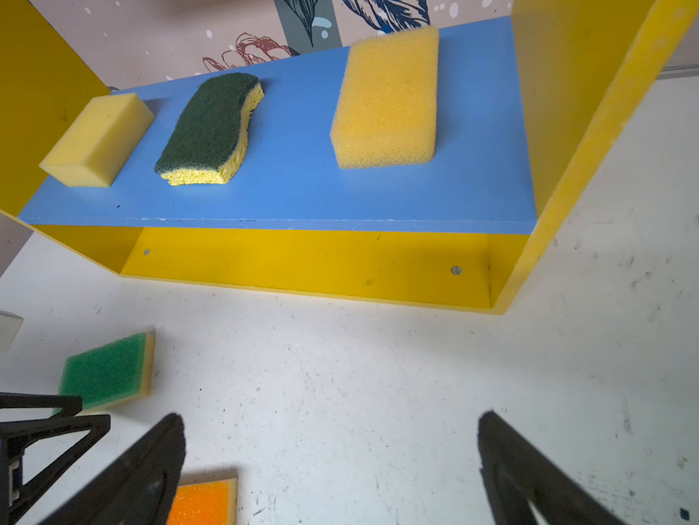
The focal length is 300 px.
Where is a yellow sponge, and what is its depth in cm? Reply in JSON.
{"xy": [386, 110], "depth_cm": 19.9}
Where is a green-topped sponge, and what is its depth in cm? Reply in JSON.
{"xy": [203, 155], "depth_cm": 23.8}
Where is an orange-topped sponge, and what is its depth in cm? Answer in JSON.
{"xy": [206, 502], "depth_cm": 25.9}
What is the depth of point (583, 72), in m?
0.118
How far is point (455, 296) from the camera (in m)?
0.289
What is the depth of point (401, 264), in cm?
32.0
